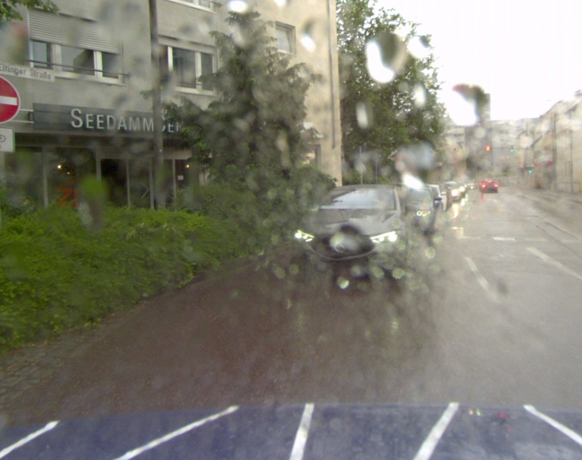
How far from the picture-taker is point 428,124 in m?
31.4

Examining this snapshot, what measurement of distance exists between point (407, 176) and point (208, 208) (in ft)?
116

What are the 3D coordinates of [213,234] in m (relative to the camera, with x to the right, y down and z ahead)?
(-1.35, 0.06, 7.71)

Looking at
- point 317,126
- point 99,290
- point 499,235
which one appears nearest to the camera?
point 99,290

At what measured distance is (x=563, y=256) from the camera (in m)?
9.08

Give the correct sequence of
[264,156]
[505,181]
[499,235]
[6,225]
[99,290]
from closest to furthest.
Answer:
[99,290]
[6,225]
[264,156]
[499,235]
[505,181]

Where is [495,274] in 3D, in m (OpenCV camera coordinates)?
(3.66, 0.78, 7.54)

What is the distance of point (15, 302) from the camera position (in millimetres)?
4569

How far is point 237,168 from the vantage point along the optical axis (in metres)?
10.3

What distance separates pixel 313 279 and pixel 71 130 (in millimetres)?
7235

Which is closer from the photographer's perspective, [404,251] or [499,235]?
[404,251]

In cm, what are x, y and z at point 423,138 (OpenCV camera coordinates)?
(1054, -723, 3255)

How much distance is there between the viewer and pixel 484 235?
498 inches

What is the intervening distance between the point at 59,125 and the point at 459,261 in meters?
9.82

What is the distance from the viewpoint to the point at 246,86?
9.40 metres

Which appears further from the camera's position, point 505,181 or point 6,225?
point 505,181

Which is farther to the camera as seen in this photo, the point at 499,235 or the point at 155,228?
the point at 499,235

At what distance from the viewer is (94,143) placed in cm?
1312

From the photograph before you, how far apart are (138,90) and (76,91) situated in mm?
1581

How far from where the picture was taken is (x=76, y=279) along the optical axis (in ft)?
17.2

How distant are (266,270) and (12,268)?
173 inches

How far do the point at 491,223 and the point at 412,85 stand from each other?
16.6 meters

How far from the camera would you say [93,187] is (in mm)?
13844
